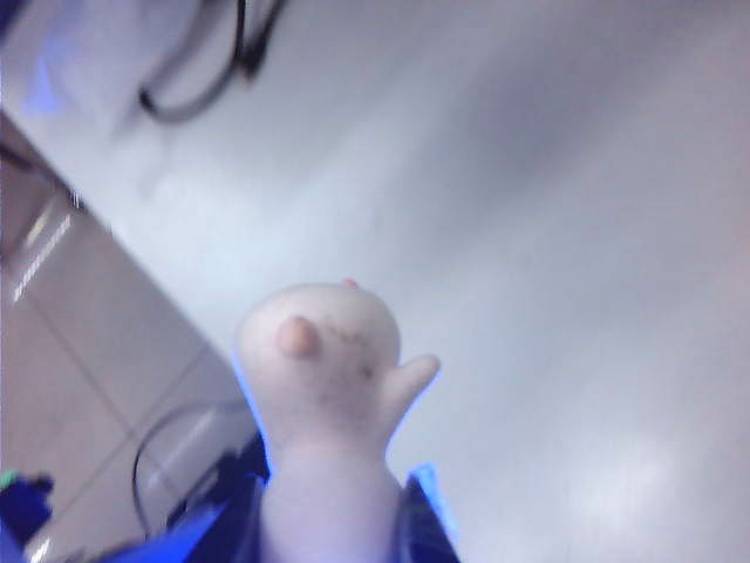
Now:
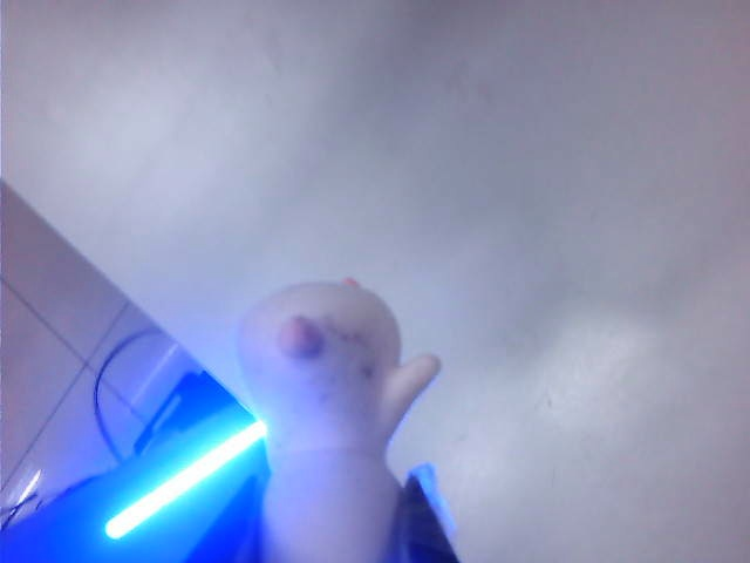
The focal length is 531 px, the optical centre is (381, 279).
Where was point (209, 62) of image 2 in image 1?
[330, 225]
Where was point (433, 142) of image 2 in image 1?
[485, 294]
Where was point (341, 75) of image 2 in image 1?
[423, 243]
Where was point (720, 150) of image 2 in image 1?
[691, 320]
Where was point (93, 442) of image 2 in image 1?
[123, 518]
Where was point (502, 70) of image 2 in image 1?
[536, 251]
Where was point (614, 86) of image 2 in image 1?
[615, 269]
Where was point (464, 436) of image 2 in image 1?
[499, 521]
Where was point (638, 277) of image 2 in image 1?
[634, 406]
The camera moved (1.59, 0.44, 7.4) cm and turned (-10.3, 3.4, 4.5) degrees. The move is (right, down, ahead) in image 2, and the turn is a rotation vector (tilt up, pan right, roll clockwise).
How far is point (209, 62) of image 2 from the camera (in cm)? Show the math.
Match in image 1: (330, 225)
Lens distortion: small
Corrected for the turn = (330, 225) rotated by (10.3, -3.4, -4.5) degrees = (287, 131)
Disparity in x = 287 - 209 = 78 px
Pixels from centre = 287 - 381 = -94 px
Depth = (focal length * move right - pixels from centre * move ahead) / disparity = (531 * 1.59 - (-94) * 7.4) / 78 = (844.29 - (-695.6)) / 78 = 1539.89 / 78 = 19.7 cm
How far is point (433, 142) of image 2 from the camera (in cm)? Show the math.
Match in image 1: (485, 294)
Lens distortion: small
Corrected for the turn = (485, 294) rotated by (10.3, -3.4, -4.5) degrees = (451, 191)
Disparity in y = 191 - 142 = 49 px
Pixels from centre = 191 - 279 = -88 px
Depth = (focal length * move down - pixels from centre * move ahead) / disparity = (531 * 0.44 - (-88) * 7.4) / 49 = (233.64 - (-651.2)) / 49 = 884.84 / 49 = 18.1 cm
